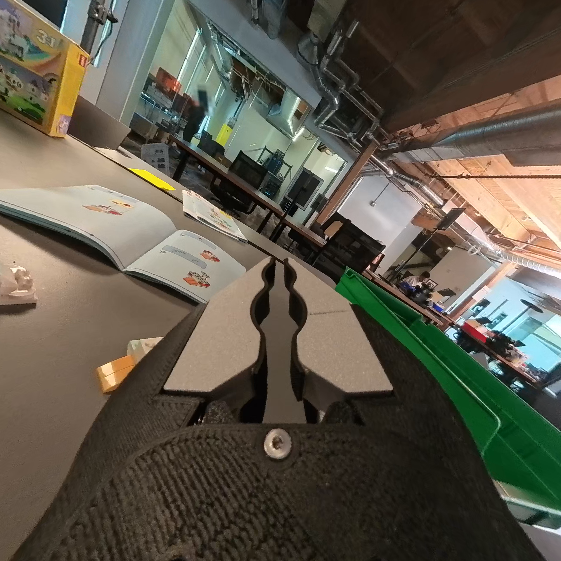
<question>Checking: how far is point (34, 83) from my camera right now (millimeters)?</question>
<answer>356</answer>
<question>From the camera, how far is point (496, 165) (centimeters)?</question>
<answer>386.6</answer>
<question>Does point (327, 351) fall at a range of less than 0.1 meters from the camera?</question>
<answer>yes</answer>
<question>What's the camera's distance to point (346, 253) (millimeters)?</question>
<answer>2165</answer>
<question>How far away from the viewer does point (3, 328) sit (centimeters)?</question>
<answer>12.9</answer>
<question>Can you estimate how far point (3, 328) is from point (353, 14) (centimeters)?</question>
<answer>455.3</answer>
